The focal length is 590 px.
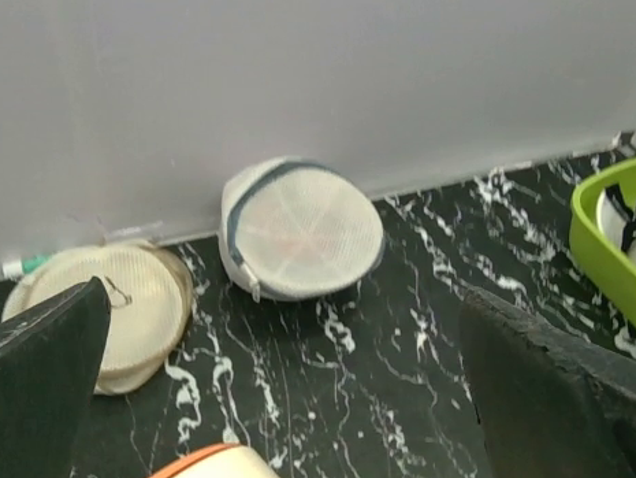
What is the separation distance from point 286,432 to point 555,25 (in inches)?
22.28

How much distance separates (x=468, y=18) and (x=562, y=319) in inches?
13.92

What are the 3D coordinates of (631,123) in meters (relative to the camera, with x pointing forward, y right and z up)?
(0.924, 0.480, 0.177)

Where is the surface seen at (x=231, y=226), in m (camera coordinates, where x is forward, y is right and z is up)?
(0.590, -0.087, 0.013)

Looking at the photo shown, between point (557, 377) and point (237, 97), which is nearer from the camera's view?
point (557, 377)

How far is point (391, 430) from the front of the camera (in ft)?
1.852

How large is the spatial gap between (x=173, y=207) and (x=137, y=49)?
0.680ft

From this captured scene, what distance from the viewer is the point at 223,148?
0.667 metres

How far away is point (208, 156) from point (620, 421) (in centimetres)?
62.3

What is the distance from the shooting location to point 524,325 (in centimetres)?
11.3

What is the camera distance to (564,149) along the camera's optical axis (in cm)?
89.8

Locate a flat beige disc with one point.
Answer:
(115, 295)

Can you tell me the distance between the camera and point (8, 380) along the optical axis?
96mm

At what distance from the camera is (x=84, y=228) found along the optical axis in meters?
0.670

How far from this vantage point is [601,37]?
0.765 m

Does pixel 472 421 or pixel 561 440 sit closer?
pixel 561 440

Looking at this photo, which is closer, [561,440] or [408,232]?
[561,440]

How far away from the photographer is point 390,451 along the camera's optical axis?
1.806 ft
